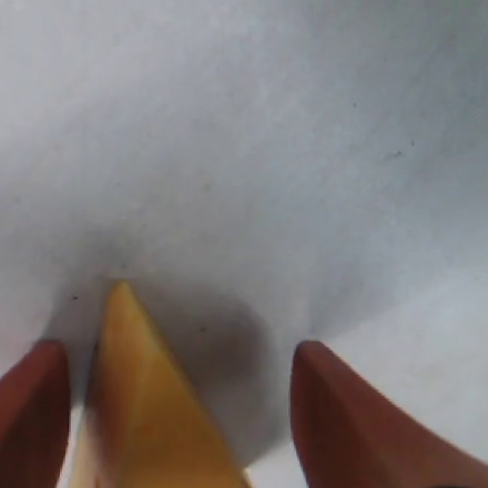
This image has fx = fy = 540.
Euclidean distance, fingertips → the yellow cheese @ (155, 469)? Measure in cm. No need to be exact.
About 3 cm from the yellow cheese @ (155, 469).
